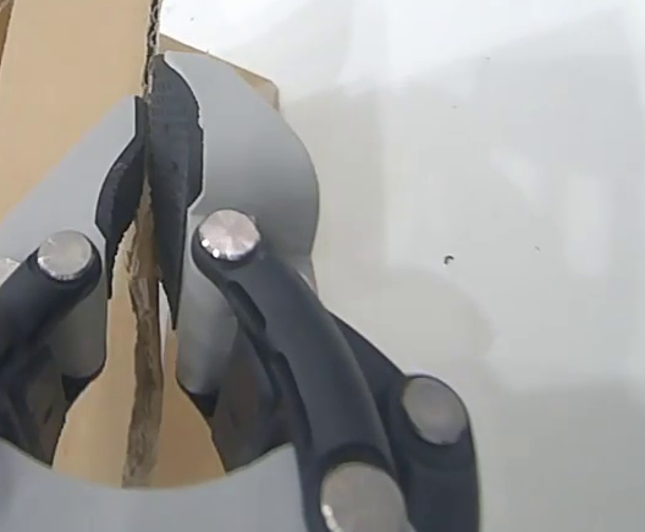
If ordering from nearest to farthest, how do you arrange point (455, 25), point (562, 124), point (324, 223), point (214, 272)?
point (214, 272), point (562, 124), point (455, 25), point (324, 223)

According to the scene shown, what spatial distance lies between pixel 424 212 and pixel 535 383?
0.07 meters

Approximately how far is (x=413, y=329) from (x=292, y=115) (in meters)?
0.12

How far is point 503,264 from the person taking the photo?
0.764ft

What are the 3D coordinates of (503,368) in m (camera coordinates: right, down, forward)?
(0.058, 0.033, 0.229)

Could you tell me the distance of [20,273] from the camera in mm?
79

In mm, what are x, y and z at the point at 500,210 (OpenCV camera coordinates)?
(62, -20, 234)

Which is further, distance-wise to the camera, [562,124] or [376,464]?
[562,124]

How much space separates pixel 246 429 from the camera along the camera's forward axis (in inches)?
3.55

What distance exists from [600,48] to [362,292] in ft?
0.42

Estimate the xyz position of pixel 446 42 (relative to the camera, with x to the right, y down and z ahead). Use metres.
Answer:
(0.053, -0.092, 0.254)

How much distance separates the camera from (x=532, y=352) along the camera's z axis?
0.22 metres

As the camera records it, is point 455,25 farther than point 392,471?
Yes

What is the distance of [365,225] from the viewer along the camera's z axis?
0.896ft

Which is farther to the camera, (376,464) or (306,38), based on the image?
(306,38)

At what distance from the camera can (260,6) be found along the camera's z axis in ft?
1.11

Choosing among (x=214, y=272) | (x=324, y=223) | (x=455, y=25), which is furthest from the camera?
(x=324, y=223)

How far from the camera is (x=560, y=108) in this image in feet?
0.73

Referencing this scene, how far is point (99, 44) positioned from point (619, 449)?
0.19 m

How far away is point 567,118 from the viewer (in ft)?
0.72

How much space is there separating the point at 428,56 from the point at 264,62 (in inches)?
4.31

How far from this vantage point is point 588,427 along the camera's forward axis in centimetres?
21.1

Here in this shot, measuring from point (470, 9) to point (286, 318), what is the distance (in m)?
0.21
